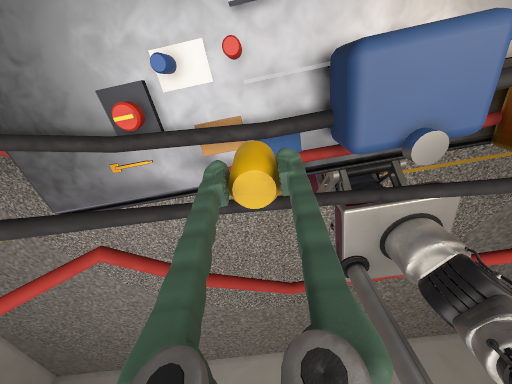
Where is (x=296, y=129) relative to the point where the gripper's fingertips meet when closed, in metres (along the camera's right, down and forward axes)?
(0.104, -0.138, 0.354)

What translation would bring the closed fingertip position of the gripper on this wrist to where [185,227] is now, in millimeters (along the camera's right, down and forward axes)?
(-33, 36, -68)

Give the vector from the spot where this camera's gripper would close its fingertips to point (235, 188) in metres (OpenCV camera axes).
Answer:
(-0.012, 0.016, -0.021)

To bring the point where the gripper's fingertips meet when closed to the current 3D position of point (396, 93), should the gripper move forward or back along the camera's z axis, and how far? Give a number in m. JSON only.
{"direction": "forward", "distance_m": 0.219}

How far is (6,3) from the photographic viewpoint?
0.448m

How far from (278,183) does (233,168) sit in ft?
0.116

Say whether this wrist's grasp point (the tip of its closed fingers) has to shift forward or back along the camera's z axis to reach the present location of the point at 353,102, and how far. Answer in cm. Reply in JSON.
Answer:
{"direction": "forward", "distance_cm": 23.7}

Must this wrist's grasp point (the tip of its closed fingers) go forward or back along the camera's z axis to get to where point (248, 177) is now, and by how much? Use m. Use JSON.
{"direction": "back", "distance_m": 0.025}

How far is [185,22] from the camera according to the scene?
466 millimetres

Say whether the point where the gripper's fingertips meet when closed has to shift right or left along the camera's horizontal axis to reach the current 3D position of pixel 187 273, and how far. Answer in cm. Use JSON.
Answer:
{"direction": "left", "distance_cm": 2.3}

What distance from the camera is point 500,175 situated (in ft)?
5.208

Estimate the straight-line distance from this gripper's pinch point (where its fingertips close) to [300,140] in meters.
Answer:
0.452

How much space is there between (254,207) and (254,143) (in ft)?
0.202

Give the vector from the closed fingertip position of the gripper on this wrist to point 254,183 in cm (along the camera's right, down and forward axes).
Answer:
(0.1, 1.2, -2.2)

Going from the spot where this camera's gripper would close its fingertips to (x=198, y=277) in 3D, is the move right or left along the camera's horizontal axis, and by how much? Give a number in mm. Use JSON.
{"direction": "left", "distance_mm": 19}

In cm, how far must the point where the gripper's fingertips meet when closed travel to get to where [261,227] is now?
166.1

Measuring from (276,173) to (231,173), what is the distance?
0.033 m

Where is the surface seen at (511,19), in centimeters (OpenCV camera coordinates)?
(41.7, -28.2, 34.4)

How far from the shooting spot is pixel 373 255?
617 millimetres

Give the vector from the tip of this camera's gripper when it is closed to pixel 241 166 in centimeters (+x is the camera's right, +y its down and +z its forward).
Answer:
(-0.8, 0.0, -2.3)
